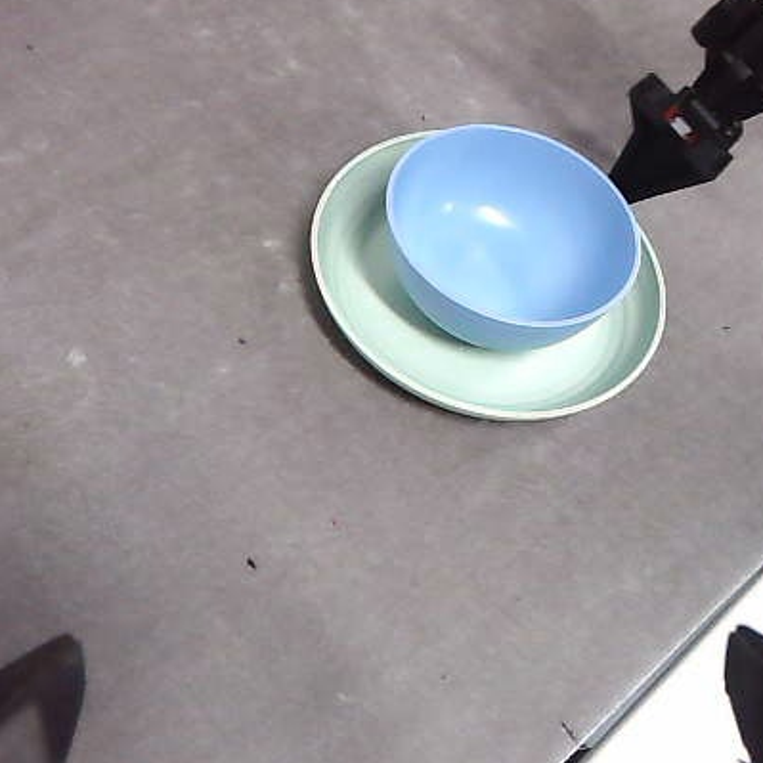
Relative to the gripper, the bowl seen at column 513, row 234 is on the right.
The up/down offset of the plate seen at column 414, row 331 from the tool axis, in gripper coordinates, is 34 mm down.
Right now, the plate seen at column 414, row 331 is 356 mm from the gripper tips.
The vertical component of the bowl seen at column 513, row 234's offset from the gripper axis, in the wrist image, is 9 mm up.
